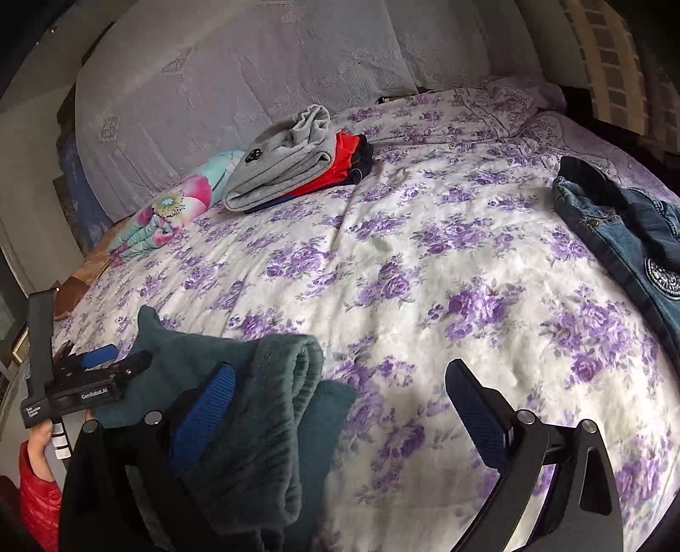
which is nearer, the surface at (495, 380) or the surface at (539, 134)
surface at (495, 380)
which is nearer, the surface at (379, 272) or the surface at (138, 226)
surface at (379, 272)
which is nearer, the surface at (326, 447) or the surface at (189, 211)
surface at (326, 447)
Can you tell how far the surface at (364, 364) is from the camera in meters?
0.152
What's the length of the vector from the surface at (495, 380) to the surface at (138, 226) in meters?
0.793
